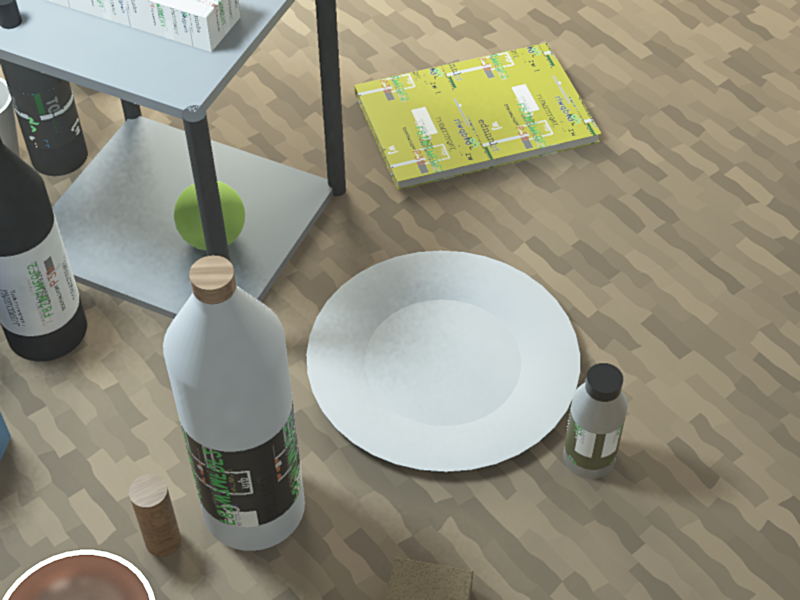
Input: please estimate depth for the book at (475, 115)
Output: 1416 mm
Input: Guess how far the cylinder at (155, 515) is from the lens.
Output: 1050 mm
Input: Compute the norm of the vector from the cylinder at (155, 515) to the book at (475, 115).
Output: 590 mm
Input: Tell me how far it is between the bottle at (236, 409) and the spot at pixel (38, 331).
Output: 333 mm
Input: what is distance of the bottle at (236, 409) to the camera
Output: 943 mm
